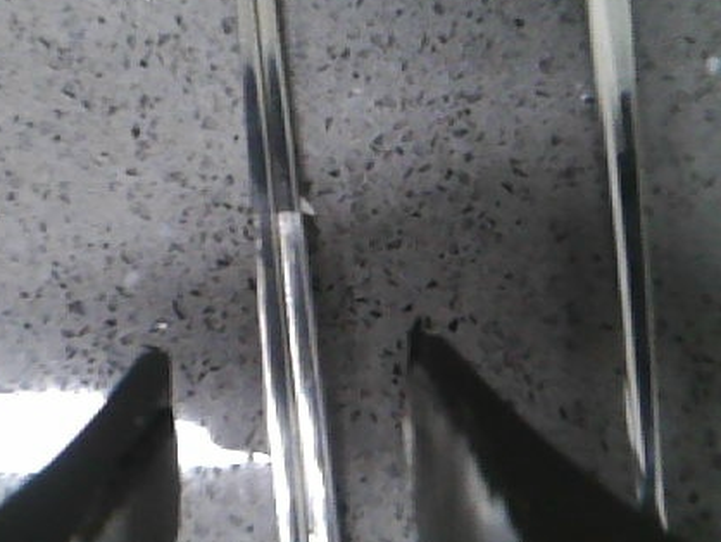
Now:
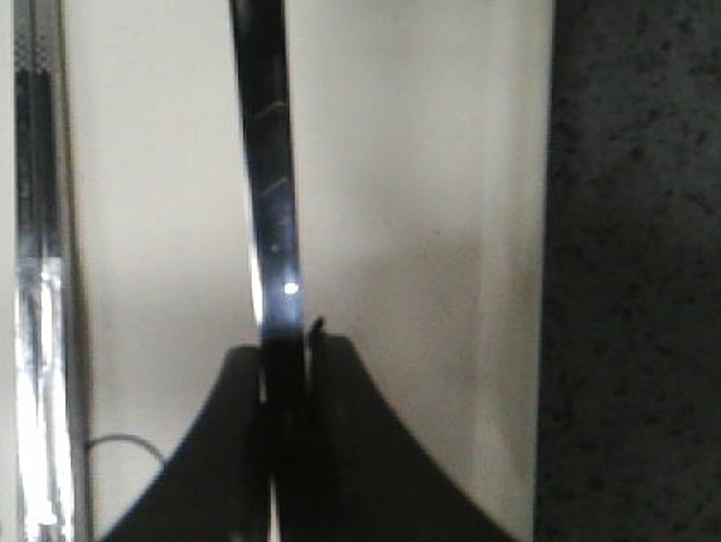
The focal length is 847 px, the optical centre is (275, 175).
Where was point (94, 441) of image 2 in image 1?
out of view
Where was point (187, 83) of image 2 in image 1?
out of view
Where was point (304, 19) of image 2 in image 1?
out of view
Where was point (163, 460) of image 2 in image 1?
out of view
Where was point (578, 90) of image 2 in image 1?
out of view
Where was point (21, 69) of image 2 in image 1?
out of view
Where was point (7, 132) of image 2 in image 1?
out of view
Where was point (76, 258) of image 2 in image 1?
out of view
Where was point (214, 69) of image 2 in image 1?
out of view
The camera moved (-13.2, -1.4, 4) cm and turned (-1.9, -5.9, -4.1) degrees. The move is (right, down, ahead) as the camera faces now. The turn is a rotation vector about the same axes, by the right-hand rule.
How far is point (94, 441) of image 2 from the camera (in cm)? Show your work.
Match in image 1: out of view, so can't triangulate
Depth ≈ 16.4 cm
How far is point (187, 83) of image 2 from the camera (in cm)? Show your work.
Match in image 1: out of view, so can't triangulate
Depth ≈ 16.2 cm
